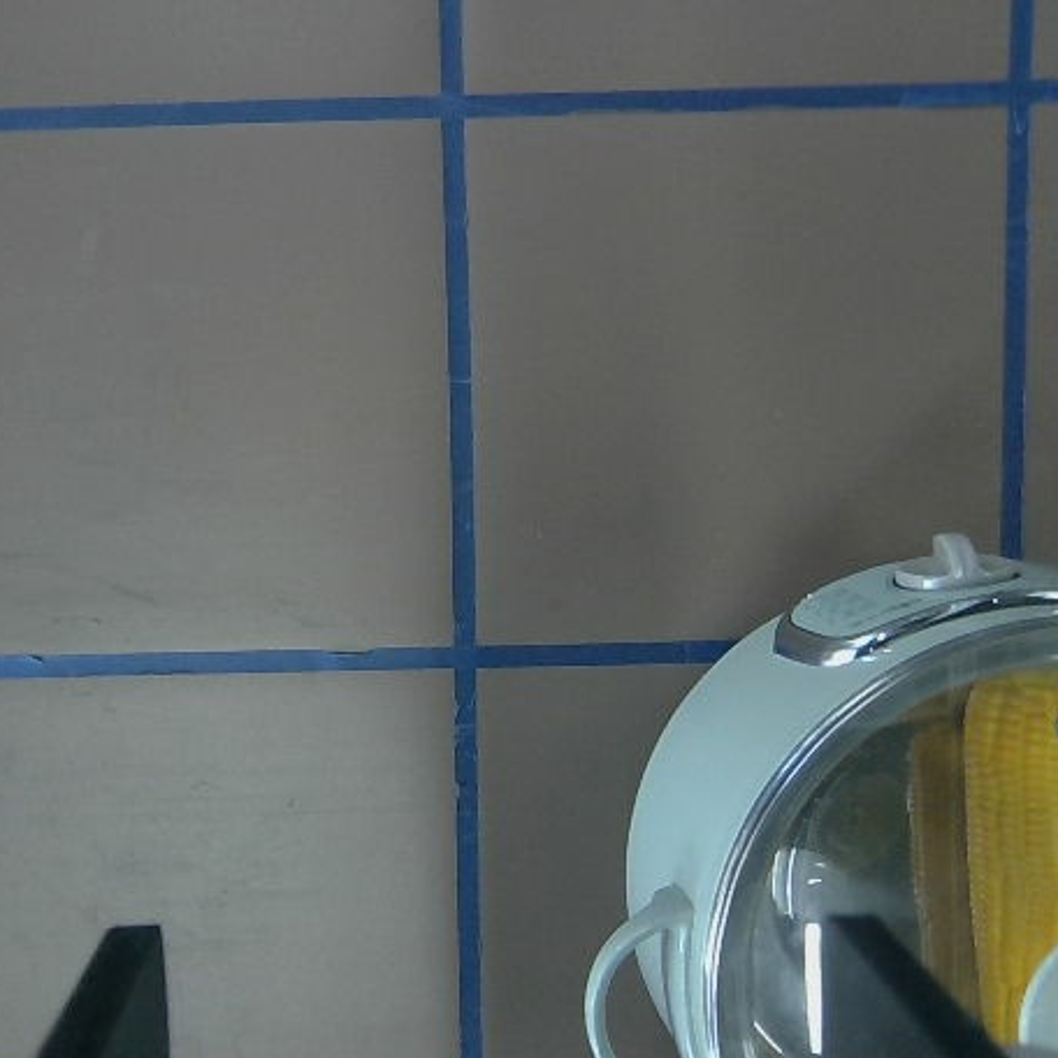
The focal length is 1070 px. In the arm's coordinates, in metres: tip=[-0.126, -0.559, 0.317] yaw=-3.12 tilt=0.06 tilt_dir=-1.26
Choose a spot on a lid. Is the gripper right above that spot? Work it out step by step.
Lid: at (959, 806)
Where the gripper would land: (442, 656)
Error right in the image ≈ 0.196 m
Error up in the image ≈ -0.050 m
Image right, in the arm's axes = (cos(yaw), sin(yaw)) = (cos(-3.12), sin(-3.12)) = (-1.000, -0.022)
Image up, in the arm's axes = (-sin(yaw), cos(yaw)) = (0.022, -1.000)
Move = error right · image right + error up · image up = 0.196 · (-1.000, -0.022) + (-0.050) · (0.022, -1.000) = (-0.197, 0.046) m
New position = tip + move = (-0.126, -0.559) + (-0.197, 0.046) = (-0.323, -0.513) m
Distance to move = √((-0.197)² + 0.046²) = 0.202 m
Lined up (within 0.02 m)? 0.202 ≥ 0.02, so no
